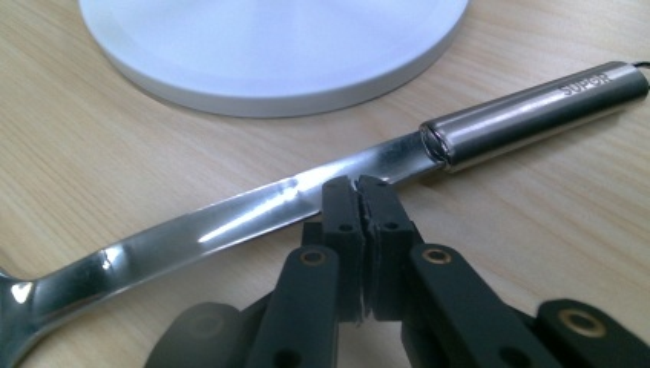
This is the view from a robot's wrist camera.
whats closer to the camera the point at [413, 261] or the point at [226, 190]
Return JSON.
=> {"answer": "point at [413, 261]"}
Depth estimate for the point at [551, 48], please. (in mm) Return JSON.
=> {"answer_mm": 166}
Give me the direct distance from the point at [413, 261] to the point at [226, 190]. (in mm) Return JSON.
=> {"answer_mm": 83}
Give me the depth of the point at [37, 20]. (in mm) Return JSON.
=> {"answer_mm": 174}
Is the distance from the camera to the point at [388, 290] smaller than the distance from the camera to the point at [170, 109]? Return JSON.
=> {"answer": true}
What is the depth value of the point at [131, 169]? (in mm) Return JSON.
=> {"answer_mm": 132}
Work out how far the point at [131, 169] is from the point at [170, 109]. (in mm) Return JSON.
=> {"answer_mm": 32}
